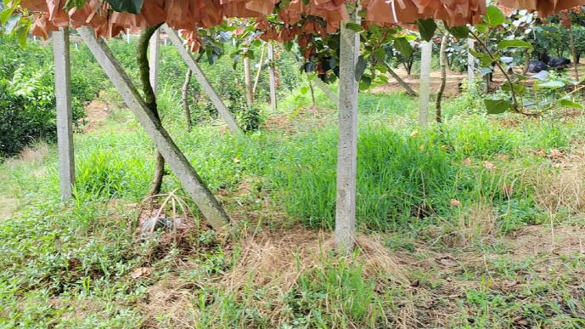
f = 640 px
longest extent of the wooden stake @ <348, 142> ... 162 cm
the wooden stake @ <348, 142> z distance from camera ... 454 cm
